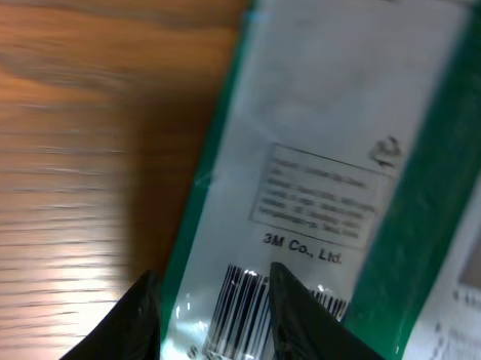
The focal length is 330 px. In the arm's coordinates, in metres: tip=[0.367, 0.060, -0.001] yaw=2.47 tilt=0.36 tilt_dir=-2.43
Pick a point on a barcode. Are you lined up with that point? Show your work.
Barcode: pixel (239, 292)
Spot straight below the gripper: (205, 291)
Gap right in the image ~ 0.011 m
Gap up in the image ~ -0.001 m
Image right, in the arm's axes = (cos(yaw), sin(yaw)) = (cos(2.47), sin(2.47)) = (-0.783, 0.622)
Image up, in the arm's axes = (-sin(yaw), cos(yaw)) = (-0.622, -0.783)
Move = gap right * image right + gap up * image up = 0.011 * (-0.783, 0.622) + (-0.001) * (-0.622, -0.783) = (-0.008, 0.008) m
Goal = tip + move = (0.367, 0.060) + (-0.008, 0.008) = (0.359, 0.068) m
Length of the move = sqrt((-0.008)**2 + 0.008**2) = 0.011 m
Lined up (within 0.02 m)? 0.011 < 0.02, so yes
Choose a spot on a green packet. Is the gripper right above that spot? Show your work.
Green packet: pixel (332, 145)
Spot straight below the gripper: (205, 291)
Gap right in the image ~ 0.036 m
Gap up in the image ~ 0.043 m
Image right, in the arm's axes = (cos(yaw), sin(yaw)) = (cos(2.47), sin(2.47)) = (-0.783, 0.622)
Image up, in the arm's axes = (-sin(yaw), cos(yaw)) = (-0.622, -0.783)
Move = gap right * image right + gap up * image up = 0.036 * (-0.783, 0.622) + 0.043 * (-0.622, -0.783) = (-0.055, -0.011) m
Goal = tip + move = (0.367, 0.060) + (-0.055, -0.011) = (0.312, 0.049) m
Length of the move = sqrt((-0.055)**2 + (-0.011)**2) = 0.056 m
Lined up (within 0.02 m)? 0.056 >= 0.02, so no
